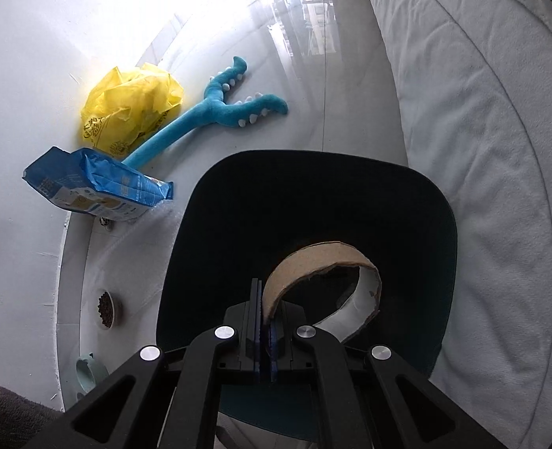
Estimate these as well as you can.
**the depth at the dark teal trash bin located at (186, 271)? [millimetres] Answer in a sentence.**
The estimated depth of the dark teal trash bin located at (186, 271) from the camera is 206 millimetres.

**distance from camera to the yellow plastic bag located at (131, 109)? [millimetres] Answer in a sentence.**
From where the picture was taken, the yellow plastic bag located at (131, 109) is about 535 millimetres away.

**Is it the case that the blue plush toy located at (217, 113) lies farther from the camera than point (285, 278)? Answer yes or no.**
yes

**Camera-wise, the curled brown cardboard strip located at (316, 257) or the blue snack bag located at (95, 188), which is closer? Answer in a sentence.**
When the curled brown cardboard strip located at (316, 257) and the blue snack bag located at (95, 188) are compared by distance to the camera, the closer is the curled brown cardboard strip.

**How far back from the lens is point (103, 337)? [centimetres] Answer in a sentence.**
From the viewpoint of this photo, point (103, 337) is 52.3 centimetres away.

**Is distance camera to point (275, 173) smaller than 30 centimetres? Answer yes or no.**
yes

